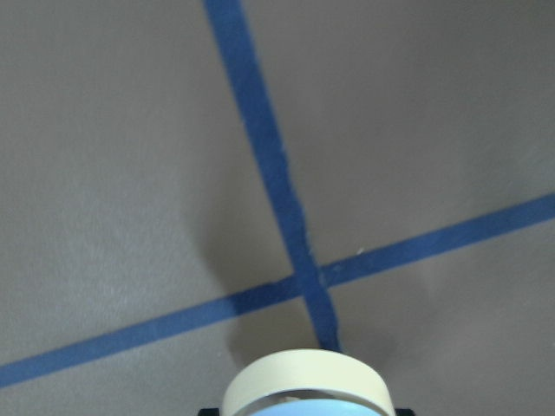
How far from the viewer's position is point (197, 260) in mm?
153

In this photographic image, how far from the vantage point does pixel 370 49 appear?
125mm

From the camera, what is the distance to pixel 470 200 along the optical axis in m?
0.14

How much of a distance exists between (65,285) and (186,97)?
0.291 feet

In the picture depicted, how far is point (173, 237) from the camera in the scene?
14.9cm

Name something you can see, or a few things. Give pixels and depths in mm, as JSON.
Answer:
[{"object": "bell", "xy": [303, 381], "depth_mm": 122}]

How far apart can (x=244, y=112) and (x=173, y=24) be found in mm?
33

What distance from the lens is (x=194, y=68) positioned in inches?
4.93

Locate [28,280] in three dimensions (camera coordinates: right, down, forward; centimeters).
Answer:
(-9.6, 2.7, 15.4)

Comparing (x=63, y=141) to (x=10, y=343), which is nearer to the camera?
(x=63, y=141)

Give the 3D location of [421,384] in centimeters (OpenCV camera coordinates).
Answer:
(6.4, 7.7, 17.8)

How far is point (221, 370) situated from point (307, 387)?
64mm

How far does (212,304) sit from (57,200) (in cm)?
6.9

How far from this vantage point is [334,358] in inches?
5.13

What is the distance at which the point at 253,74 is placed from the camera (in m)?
0.13

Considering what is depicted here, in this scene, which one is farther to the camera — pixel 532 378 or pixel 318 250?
pixel 532 378

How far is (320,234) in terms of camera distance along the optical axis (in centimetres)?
15.1
